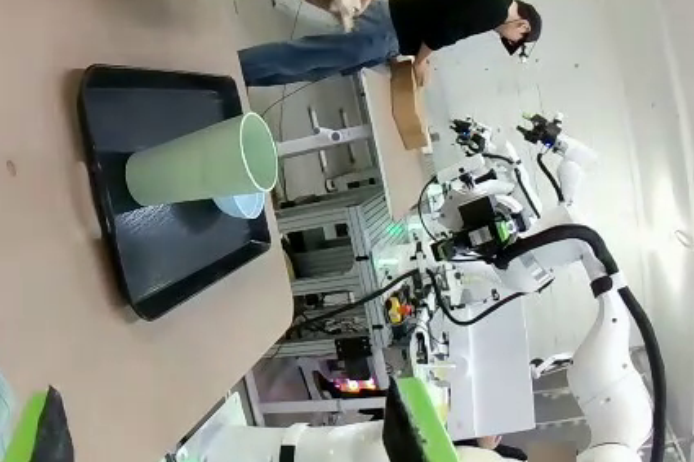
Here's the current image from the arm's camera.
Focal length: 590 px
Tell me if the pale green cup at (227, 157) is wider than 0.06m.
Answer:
yes
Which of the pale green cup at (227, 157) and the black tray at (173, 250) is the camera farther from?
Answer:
The farther one is the black tray.
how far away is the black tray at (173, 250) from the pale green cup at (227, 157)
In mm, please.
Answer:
It's about 194mm.
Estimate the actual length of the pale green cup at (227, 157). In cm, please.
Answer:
Roughly 17.1cm.
